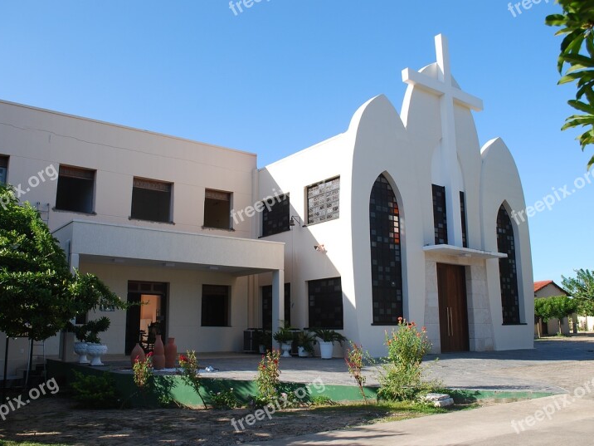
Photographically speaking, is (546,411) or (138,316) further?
(138,316)

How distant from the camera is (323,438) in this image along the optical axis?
6.25m

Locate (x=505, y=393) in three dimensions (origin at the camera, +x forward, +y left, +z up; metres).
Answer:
(8.60, -3.31, -2.70)

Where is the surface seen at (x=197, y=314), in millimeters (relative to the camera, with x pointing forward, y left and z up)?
(18037, 3328, -3038)

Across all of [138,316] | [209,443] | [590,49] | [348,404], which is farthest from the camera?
[138,316]

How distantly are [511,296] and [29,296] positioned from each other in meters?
17.5

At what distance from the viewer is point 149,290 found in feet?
57.1

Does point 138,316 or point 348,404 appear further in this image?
point 138,316

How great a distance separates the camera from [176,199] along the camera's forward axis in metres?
18.5

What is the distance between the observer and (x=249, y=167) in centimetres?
2054

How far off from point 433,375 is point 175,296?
9.38 m

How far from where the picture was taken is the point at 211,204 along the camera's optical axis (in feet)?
67.4

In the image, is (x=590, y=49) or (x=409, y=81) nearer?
(x=590, y=49)

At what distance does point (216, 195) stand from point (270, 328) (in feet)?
17.0

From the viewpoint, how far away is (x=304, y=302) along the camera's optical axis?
17298 mm

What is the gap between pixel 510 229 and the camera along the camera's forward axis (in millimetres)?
21432

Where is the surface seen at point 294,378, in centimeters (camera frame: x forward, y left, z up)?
(1021, 5, -292)

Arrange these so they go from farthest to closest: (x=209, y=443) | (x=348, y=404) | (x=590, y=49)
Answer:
1. (x=348, y=404)
2. (x=209, y=443)
3. (x=590, y=49)

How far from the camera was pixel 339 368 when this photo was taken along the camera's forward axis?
1254cm

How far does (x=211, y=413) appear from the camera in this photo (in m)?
8.94

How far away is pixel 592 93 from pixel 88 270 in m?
15.7

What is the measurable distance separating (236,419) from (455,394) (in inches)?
138

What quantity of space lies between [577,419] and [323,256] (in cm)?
1035
